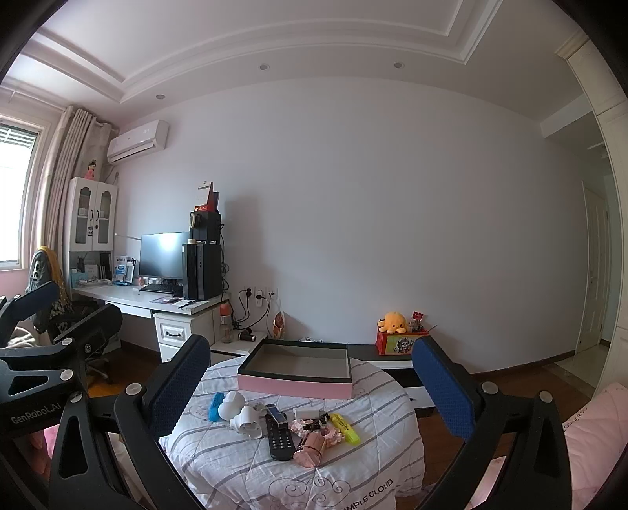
Please tell me whether the spot at pixel (310, 472) or the spot at pixel (139, 227) is farther from the camera. spot at pixel (139, 227)
Is the spot at pixel (375, 413) farther from the camera than the spot at pixel (370, 330), or is it the other way around? spot at pixel (370, 330)
From where this photo was taken, how far away is the spot at pixel (314, 214), in meters? 1.66
Find the distance between the spot at pixel (236, 327) and the camera. Answer in meters. 1.72
